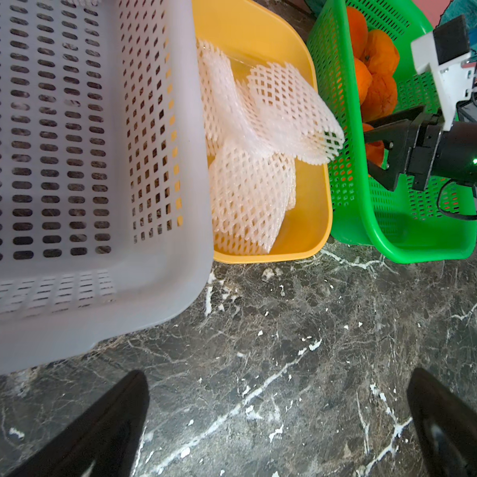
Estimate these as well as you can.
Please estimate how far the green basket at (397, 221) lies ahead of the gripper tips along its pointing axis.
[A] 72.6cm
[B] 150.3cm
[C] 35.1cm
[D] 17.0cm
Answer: [C]
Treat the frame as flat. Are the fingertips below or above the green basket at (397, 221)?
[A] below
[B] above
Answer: [A]
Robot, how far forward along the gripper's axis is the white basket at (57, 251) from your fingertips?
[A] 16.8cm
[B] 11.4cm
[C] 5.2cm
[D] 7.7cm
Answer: [B]
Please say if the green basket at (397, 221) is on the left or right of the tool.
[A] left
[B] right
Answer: [B]
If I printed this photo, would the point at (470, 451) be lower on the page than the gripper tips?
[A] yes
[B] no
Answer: [A]
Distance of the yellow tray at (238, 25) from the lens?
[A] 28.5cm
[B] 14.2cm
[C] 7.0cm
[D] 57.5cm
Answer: [A]
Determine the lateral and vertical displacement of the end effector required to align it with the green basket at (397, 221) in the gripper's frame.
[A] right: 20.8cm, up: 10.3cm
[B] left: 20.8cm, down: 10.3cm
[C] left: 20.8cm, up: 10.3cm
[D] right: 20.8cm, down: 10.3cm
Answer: [D]
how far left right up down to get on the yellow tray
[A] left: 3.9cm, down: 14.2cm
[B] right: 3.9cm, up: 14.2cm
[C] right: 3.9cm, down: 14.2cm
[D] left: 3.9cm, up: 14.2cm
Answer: [D]
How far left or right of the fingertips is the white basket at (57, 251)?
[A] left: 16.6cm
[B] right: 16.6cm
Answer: [A]
